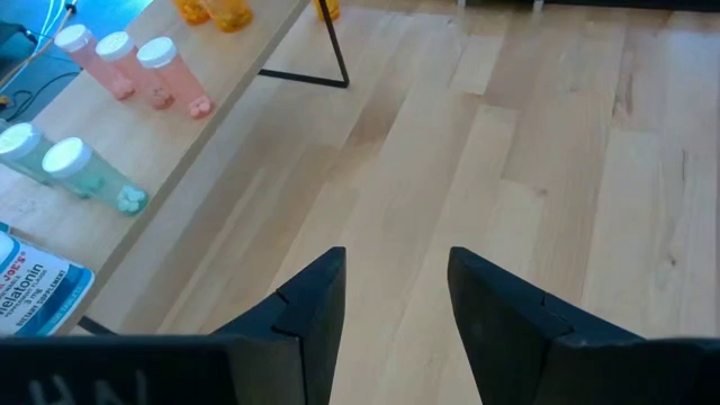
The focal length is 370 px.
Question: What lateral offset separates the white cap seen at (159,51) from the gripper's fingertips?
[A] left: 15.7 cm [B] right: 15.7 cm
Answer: [A] left: 15.7 cm

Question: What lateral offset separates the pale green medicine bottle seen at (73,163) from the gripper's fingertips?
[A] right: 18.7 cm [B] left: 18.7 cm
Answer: [B] left: 18.7 cm

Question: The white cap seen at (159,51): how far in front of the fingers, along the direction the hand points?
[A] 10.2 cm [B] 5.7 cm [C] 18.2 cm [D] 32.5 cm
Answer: [C] 18.2 cm

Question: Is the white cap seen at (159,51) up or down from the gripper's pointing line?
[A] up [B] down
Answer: [A] up

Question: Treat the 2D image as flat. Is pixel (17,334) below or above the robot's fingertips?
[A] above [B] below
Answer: [B] below

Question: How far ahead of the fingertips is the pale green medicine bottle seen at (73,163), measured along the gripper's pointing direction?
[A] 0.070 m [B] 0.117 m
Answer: [B] 0.117 m

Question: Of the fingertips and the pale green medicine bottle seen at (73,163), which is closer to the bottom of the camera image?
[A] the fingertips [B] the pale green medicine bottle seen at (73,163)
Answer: [A] the fingertips

